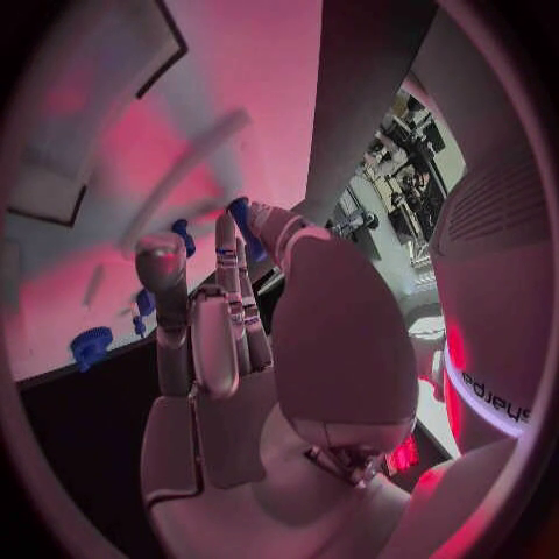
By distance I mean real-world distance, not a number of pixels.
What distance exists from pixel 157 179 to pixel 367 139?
0.824 feet

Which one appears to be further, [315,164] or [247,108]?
[315,164]

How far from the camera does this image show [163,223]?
3.32 inches

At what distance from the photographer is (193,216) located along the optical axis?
10.1cm

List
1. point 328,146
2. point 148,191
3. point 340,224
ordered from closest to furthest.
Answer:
1. point 148,191
2. point 328,146
3. point 340,224

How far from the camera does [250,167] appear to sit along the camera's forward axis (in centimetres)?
10.3

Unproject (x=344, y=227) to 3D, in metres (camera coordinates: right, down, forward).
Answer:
(0.622, -0.368, 1.329)

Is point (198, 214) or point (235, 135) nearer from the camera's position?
point (235, 135)

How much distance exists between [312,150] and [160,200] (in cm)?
13.7

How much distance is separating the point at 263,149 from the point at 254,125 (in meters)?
0.021

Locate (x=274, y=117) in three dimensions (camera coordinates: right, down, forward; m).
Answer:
(-0.001, -0.080, 0.078)

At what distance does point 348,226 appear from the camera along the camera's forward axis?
136.0cm

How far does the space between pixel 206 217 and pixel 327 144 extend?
5.33 inches

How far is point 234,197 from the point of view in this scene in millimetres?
116

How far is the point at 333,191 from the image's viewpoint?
11.21 inches

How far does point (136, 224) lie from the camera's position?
7.1cm

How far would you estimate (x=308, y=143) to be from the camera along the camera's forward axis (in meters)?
0.120

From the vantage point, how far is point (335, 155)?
16.8cm

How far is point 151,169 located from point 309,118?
107mm

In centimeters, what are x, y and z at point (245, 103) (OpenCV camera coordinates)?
(-1.6, -7.2, 6.1)

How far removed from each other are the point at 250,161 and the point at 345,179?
0.796 ft

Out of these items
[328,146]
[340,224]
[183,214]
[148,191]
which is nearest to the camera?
[148,191]

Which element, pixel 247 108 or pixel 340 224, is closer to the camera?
pixel 247 108
